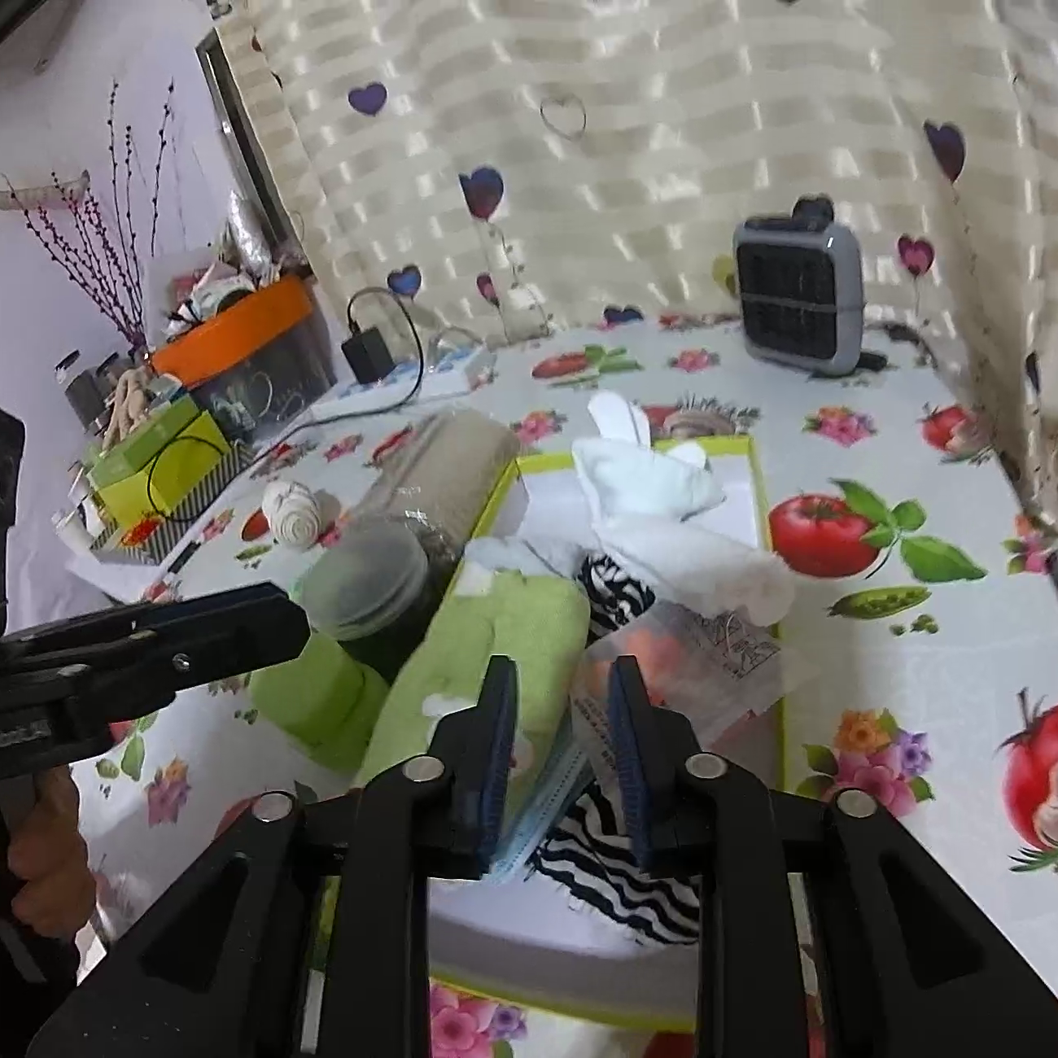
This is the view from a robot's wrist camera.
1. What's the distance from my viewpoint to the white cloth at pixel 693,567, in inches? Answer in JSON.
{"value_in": 7.1}
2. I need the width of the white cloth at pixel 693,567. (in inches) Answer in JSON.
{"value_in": 1.2}
